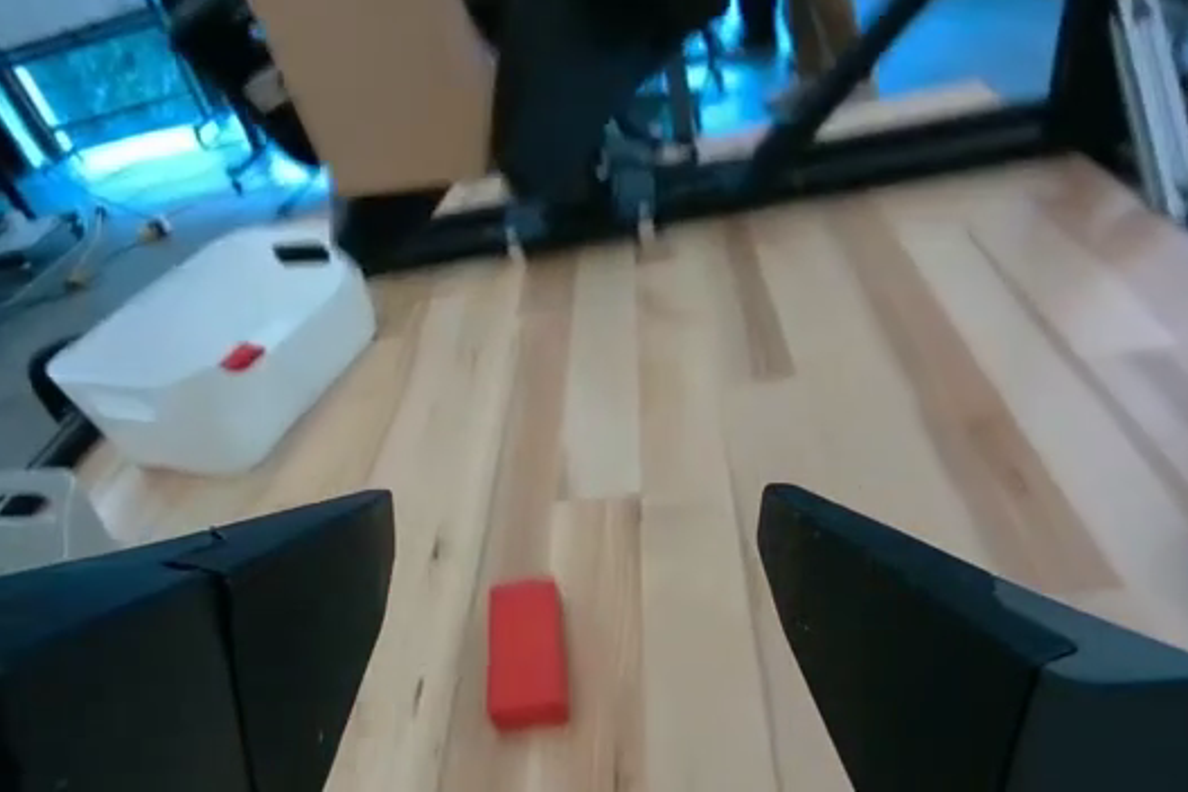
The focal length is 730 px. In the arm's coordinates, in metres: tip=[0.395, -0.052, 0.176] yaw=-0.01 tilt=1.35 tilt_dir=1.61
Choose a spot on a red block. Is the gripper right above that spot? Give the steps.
Red block: pixel (528, 653)
Where the gripper would land: below the image
Offset right in the image ≈ -0.040 m
Offset up in the image ≈ 0.107 m
Image right, in the arm's axes = (cos(yaw), sin(yaw)) = (cos(-0.01), sin(-0.01)) = (1.000, -0.010)
Image up, in the arm's axes = (-sin(yaw), cos(yaw)) = (0.010, 1.000)
Move = offset right × image right + offset up × image up = -0.040 × (1.000, -0.010) + 0.107 × (0.010, 1.000) = (-0.039, 0.107) m
Goal = tip + move = (0.395, -0.052) + (-0.039, 0.107) = (0.356, 0.055) m
Distance to move = √((-0.039)² + 0.107²) = 0.114 m
Lined up (within 0.02 m)? 0.114 ≥ 0.02, so no
